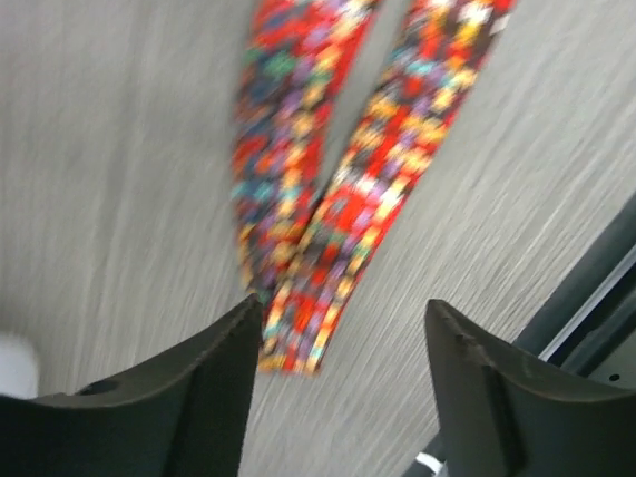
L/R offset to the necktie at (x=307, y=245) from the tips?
Left by 2.0 centimetres.
